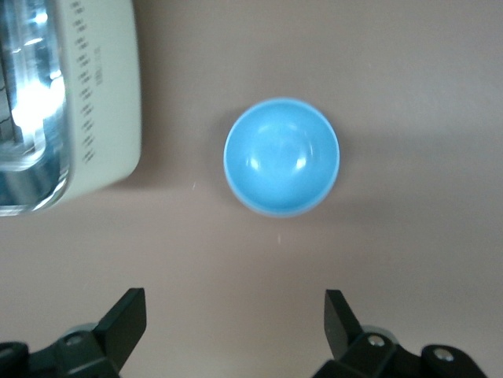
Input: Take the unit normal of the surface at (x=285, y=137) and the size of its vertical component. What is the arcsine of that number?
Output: 80 deg.
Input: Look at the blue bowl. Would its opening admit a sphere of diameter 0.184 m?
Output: No.
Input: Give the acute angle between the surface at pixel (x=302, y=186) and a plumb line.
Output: 58 deg.
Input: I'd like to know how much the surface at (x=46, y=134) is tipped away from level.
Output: 4 deg.
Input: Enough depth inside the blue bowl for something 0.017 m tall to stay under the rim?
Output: Yes.
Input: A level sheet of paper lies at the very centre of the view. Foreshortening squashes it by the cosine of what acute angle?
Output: 11 deg.
